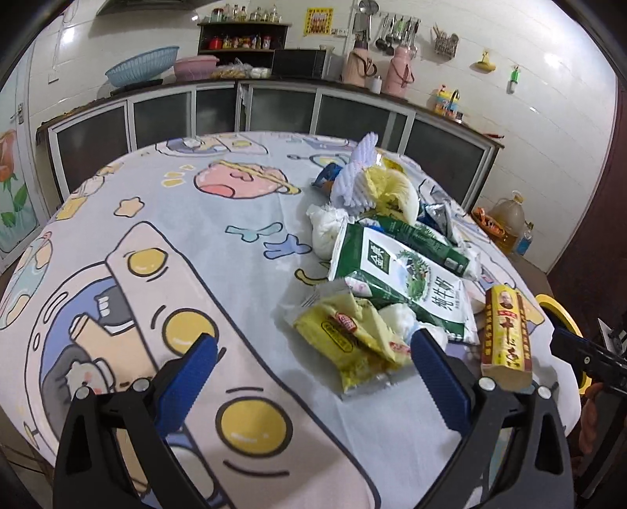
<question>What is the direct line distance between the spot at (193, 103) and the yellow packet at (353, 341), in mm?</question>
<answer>around 1720 millimetres</answer>
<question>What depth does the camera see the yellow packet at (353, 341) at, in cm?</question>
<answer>around 15.0 centimetres</answer>
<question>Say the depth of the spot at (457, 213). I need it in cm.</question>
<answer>around 42.9 centimetres</answer>
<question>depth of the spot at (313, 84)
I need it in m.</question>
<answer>around 1.175 metres</answer>
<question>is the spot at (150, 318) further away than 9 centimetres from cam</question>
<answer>yes</answer>
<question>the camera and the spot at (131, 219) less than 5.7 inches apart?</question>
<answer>no</answer>
